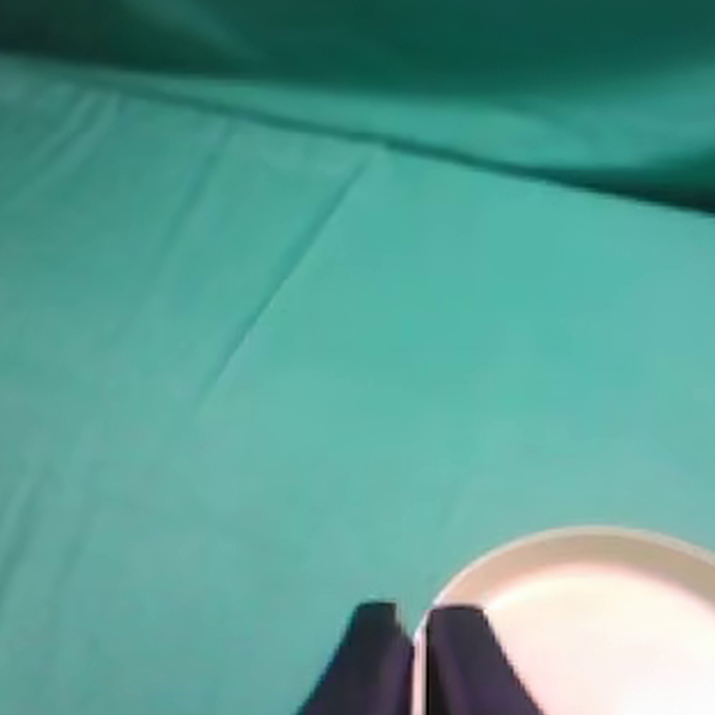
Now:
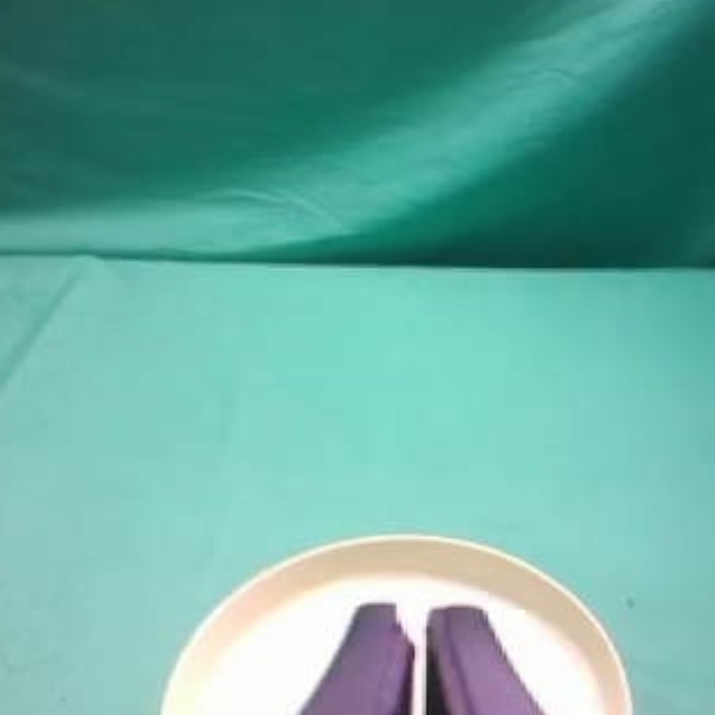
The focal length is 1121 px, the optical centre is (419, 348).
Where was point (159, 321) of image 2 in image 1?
[436, 231]
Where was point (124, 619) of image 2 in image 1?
[376, 552]
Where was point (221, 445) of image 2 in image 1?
[481, 385]
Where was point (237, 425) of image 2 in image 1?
[499, 365]
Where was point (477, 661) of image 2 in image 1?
on the gripper
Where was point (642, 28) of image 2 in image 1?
out of view
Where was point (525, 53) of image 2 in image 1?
out of view
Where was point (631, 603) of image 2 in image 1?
out of view
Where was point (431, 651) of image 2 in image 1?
on the gripper
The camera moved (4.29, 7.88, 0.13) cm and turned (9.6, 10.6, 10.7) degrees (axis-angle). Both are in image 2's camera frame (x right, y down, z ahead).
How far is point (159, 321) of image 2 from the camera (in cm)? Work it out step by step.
In image 1: (436, 231)
Lens distortion: small
Without the rotation = (436, 231) rotated by (-9.6, -10.6, -10.7) degrees = (223, 437)
Disparity in y = 437 - 321 = 116 px
Pixels from centre = 437 - 348 = 89 px
Depth = (focal length * move down - pixels from centre * move ahead) / disparity = (1121 * 7.88 - 89 * 0.13) / 116 = (8833.48 - 11.57) / 116 = 8821.91 / 116 = 76.1 cm
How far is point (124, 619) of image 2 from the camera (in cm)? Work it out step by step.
In image 1: (376, 552)
Lens distortion: small
Without the rotation = (376, 552) rotated by (-9.6, -10.6, -10.7) degrees = (218, 785)
Disparity in y = 785 - 619 = 166 px
Pixels from centre = 785 - 348 = 437 px
Depth = (focal length * move down - pixels from centre * move ahead) / disparity = (1121 * 7.88 - 437 * 0.13) / 166 = (8833.48 - 56.81) / 166 = 8776.67 / 166 = 52.9 cm
